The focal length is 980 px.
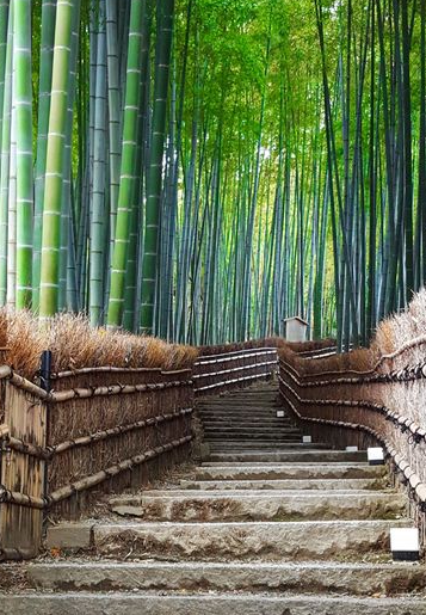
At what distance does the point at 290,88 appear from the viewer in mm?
11631

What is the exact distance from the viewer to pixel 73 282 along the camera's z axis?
5535mm

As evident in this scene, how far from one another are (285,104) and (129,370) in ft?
26.1

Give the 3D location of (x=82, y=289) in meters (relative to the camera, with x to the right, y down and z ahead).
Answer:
(-0.96, -0.13, 7.30)

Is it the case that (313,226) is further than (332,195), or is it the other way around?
(313,226)

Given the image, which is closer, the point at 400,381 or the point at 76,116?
the point at 400,381

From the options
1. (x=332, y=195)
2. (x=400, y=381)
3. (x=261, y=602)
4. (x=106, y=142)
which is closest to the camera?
(x=261, y=602)

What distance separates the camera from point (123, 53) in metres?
5.86

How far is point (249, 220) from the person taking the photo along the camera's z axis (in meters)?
12.3

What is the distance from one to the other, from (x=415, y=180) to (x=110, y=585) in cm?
992

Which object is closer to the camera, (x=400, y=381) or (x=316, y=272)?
(x=400, y=381)

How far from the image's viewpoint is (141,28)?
446 centimetres

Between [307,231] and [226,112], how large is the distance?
4.12m

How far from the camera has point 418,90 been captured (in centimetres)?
902

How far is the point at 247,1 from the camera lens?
9367 millimetres

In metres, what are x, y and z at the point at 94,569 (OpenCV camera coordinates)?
(-0.34, 0.75, 2.85)

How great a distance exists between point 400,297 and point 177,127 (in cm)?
245

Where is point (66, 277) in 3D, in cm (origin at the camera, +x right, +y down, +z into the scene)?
(-77, -16, 515)

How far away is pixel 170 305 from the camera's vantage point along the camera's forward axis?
330 inches

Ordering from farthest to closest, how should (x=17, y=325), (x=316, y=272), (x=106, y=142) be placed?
(x=316, y=272)
(x=106, y=142)
(x=17, y=325)

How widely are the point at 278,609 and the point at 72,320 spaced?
145 centimetres

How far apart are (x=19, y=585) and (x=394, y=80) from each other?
4.80m

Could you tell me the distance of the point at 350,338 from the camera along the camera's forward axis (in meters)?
8.60
